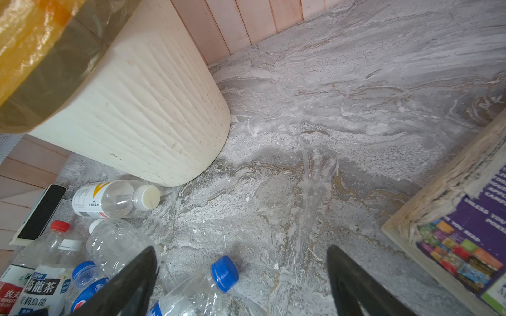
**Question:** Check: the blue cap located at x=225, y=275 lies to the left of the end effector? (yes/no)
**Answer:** yes

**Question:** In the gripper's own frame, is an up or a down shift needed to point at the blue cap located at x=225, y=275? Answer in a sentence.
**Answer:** You'd move down.

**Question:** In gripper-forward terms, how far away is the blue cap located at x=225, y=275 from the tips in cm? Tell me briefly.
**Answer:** 5.3 cm from the fingertips.

